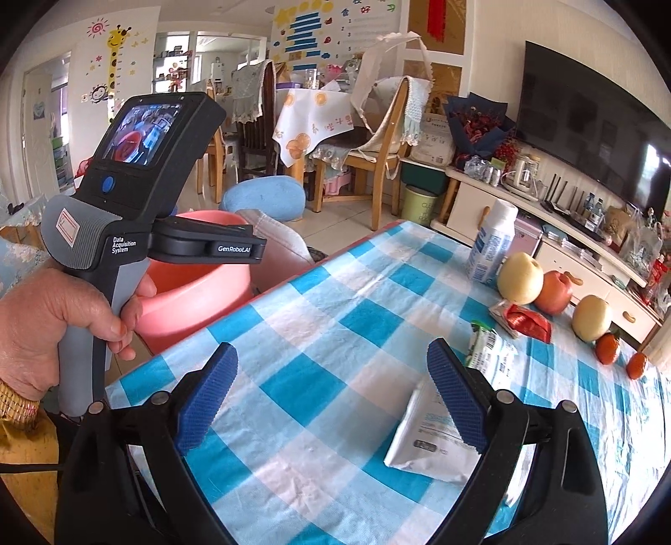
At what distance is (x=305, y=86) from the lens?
1.088 m

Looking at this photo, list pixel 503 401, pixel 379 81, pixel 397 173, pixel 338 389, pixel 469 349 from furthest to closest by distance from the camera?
pixel 397 173, pixel 379 81, pixel 469 349, pixel 338 389, pixel 503 401

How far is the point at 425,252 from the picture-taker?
431 millimetres

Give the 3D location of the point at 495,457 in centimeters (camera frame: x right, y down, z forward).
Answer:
(4.3, 4.8, 4.4)

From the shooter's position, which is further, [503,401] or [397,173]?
[397,173]

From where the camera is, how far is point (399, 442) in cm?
15.9

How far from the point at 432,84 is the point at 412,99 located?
52.1cm

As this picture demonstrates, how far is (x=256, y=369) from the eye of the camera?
218mm

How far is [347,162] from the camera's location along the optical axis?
4.450 ft

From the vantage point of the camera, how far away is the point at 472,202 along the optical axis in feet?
3.986

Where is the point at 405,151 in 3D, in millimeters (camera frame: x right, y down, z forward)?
(471, -784, 1465)

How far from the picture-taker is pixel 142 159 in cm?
9.8

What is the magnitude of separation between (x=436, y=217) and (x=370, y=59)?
995 millimetres

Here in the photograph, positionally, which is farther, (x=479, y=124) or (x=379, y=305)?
(x=479, y=124)

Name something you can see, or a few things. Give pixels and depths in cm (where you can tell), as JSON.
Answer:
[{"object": "blue checked tablecloth", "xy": [335, 336], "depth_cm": 26.4}, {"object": "apple", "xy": [553, 291]}, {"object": "red wrapper", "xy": [523, 318], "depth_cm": 26.4}, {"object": "white-blue bottle", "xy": [490, 247], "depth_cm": 33.4}, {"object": "green-and-white wrapper", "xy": [486, 348], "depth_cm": 22.2}, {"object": "white pouch", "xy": [427, 440], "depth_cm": 15.6}]

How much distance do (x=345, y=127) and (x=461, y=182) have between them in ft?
2.294

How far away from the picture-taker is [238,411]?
0.595 feet

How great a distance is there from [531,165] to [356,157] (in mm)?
1014
